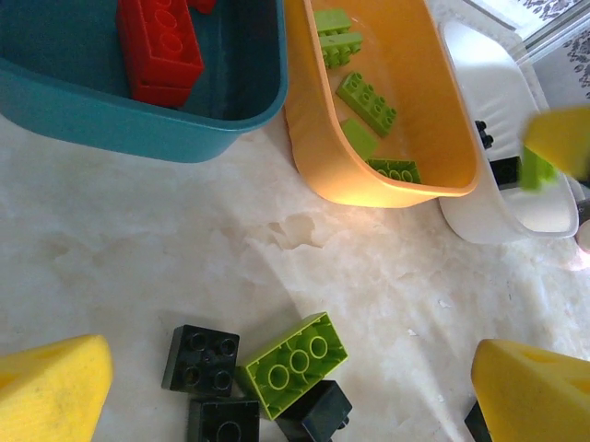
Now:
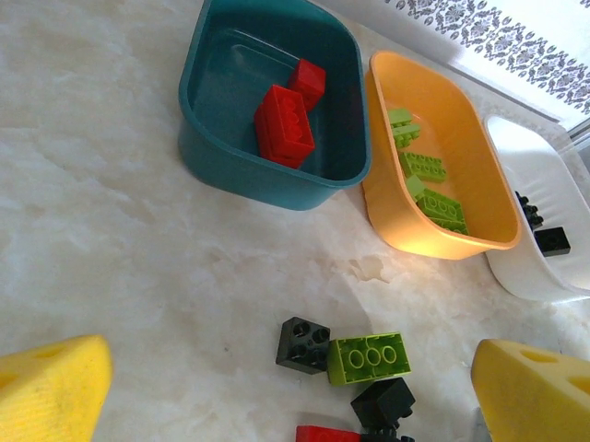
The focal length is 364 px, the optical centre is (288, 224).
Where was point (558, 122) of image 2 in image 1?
[514, 29]
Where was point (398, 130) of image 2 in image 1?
[332, 39]
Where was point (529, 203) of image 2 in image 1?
[486, 129]
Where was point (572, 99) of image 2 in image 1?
[531, 2]
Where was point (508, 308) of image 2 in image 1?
[459, 256]
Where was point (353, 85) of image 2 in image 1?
out of view
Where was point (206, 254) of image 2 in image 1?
[43, 245]
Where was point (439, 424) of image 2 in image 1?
[382, 411]
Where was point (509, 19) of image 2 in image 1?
out of view
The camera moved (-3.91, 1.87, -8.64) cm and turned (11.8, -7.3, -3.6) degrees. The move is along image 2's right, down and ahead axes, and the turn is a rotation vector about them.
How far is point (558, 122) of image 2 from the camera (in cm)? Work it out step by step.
Same point in image 1: (514, 29)
Lens distortion: small
Corrected for the turn = (514, 29) rotated by (-11.8, 7.3, 3.6) degrees = (571, 120)
Shift in x = 571 - 558 = 13 px
Pixels from centre = 571 - 288 = 283 px
Depth = (focal length * move right - pixels from centre * move ahead) / shift = (364 * (-3.91) - 283 * (-8.64)) / 13 = (-1423.24 - (-2445.12)) / 13 = 1021.88 / 13 = 78.6 cm
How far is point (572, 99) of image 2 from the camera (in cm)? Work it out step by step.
Same point in image 1: (531, 2)
Lens distortion: small
Corrected for the turn = (531, 2) rotated by (-11.8, 7.3, 3.6) degrees = (588, 95)
Shift in x = 588 - 572 = 16 px
Pixels from centre = 588 - 288 = 300 px
Depth = (focal length * move right - pixels from centre * move ahead) / shift = (364 * (-3.91) - 300 * (-8.64)) / 16 = (-1423.24 - (-2592)) / 16 = 1168.76 / 16 = 73.0 cm
